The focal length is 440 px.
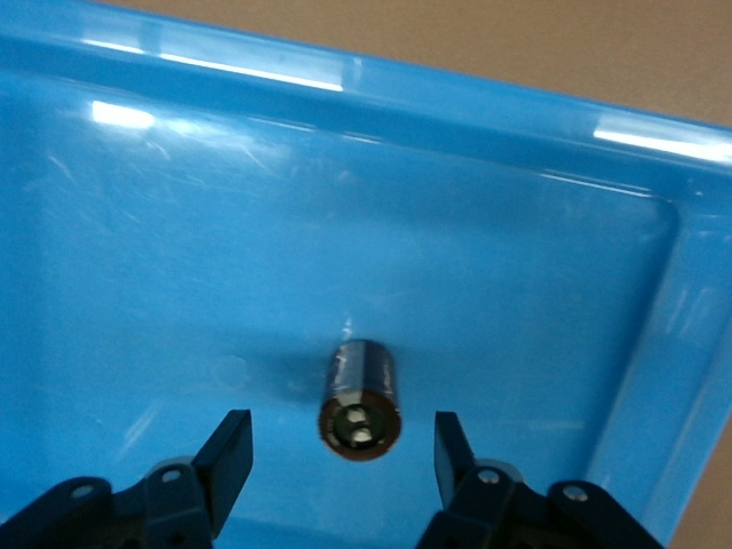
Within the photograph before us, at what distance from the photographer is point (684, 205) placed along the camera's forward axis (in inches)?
6.67

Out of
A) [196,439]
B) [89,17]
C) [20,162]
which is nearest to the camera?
[89,17]

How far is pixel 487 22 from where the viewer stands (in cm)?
15.7

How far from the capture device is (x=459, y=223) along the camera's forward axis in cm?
17.7

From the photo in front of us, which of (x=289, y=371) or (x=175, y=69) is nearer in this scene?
(x=175, y=69)

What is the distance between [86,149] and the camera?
16.9 cm

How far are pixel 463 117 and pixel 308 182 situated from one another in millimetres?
64

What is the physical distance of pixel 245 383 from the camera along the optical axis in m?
0.20

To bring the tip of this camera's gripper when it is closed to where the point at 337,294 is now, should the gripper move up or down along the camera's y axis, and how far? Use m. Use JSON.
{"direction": "up", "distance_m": 0.056}

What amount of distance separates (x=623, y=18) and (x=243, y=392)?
210mm

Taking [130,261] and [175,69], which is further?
[130,261]

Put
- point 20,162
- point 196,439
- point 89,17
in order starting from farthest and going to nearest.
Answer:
point 196,439 > point 20,162 > point 89,17

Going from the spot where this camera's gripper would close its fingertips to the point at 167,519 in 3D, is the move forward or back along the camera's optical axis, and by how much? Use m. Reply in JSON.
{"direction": "back", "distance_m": 0.076}

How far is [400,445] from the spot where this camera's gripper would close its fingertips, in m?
0.05

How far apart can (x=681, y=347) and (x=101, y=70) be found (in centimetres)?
24.1

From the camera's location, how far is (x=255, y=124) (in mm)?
166

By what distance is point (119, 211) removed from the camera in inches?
6.92

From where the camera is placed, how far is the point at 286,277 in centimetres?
18.3

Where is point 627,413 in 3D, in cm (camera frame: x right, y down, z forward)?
(11.3, 5.9, 19.3)

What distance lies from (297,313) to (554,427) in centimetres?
12.7

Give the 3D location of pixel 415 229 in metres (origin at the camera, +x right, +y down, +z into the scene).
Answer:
(0.018, -0.020, 0.177)

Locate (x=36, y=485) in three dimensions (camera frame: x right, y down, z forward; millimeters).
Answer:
(-163, 100, 215)

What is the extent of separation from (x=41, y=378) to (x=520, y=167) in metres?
0.23

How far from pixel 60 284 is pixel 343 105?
0.14 m

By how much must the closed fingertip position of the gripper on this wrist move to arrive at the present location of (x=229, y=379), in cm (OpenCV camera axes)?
(-5.2, -1.8, 3.3)

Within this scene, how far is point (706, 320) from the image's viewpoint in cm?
17.1
